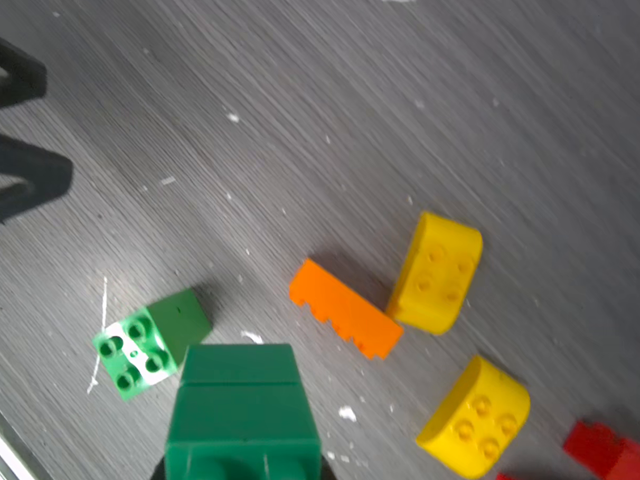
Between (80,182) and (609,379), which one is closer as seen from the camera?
(80,182)

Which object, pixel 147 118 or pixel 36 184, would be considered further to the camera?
pixel 147 118

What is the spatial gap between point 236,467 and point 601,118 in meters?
0.268

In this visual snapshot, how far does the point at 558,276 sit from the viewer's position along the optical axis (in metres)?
0.242

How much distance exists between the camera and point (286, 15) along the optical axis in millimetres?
232

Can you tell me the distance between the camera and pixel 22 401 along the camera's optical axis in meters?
0.211

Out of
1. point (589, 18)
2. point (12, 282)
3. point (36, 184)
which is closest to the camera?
point (36, 184)

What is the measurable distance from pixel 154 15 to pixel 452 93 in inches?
7.59

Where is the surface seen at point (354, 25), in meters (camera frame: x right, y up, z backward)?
(0.018, 0.121, -0.235)

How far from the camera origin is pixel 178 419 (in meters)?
0.073

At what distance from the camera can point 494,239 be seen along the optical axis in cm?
23.9

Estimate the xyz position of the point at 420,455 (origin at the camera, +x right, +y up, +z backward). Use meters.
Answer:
(0.061, -0.128, -0.233)

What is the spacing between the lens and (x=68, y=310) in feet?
0.707

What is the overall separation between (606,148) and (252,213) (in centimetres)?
20.6

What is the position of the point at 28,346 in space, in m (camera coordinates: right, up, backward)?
(-0.207, -0.070, -0.213)

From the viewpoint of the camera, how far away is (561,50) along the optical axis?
9.62 inches

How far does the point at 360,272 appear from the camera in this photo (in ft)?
0.762

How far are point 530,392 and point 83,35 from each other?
0.356 meters

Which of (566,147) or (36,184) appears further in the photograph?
(566,147)

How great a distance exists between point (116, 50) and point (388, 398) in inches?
10.89

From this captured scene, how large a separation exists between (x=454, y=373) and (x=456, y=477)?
6.1 cm

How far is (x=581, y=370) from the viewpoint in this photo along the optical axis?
242mm

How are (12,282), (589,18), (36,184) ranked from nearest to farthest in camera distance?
(36,184)
(12,282)
(589,18)
